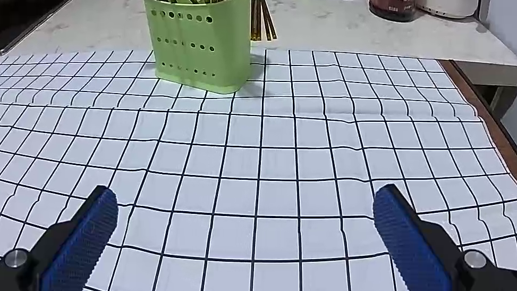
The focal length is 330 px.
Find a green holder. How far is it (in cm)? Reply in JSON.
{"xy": [202, 43], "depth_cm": 42.2}
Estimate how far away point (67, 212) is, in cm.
28.6
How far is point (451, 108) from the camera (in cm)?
40.4
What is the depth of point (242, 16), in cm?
41.2
